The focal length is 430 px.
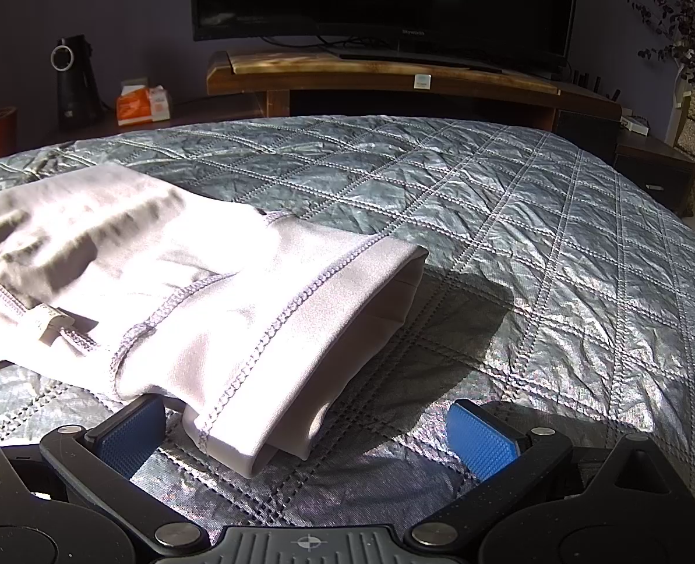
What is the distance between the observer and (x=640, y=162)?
1177mm

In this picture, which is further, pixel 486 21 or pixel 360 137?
pixel 486 21

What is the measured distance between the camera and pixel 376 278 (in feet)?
0.48

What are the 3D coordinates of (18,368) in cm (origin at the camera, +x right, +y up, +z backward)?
(-14.3, -3.7, -14.8)

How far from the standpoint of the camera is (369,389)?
161 mm

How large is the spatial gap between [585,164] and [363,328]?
423 millimetres

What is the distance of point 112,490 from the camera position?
0.195 ft

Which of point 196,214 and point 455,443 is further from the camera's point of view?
point 196,214

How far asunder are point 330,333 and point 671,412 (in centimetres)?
16.6

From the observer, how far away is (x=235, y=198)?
11.26 inches

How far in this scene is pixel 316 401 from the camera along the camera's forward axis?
0.409 ft

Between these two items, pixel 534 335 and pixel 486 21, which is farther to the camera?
pixel 486 21

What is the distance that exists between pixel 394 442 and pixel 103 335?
113mm

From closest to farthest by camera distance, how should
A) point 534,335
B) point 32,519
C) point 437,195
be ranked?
point 32,519, point 534,335, point 437,195

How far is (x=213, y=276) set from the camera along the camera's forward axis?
0.553 feet

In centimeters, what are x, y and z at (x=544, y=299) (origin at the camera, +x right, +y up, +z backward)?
(10.6, -0.8, -21.6)

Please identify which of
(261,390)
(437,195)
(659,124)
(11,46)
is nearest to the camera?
(261,390)

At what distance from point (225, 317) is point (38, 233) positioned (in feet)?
0.56

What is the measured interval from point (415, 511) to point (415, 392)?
0.164 ft

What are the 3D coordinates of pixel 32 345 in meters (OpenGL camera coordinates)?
(-0.124, -0.024, -0.138)

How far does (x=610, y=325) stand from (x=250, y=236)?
191 mm

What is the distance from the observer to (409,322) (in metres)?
0.19

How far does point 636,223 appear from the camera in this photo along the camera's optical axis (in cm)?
32.0
